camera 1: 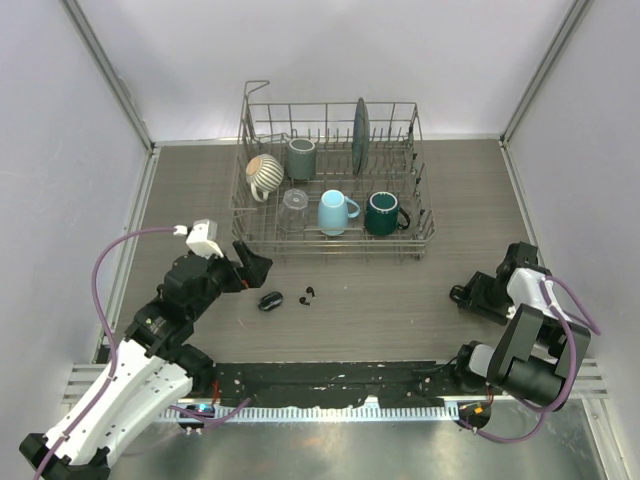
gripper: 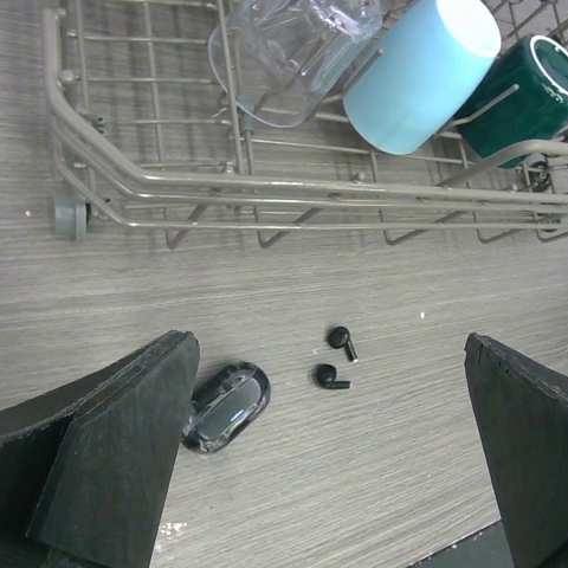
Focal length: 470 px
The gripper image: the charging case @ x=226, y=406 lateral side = left
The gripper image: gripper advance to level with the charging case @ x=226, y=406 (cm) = 4
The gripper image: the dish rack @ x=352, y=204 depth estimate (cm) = 23
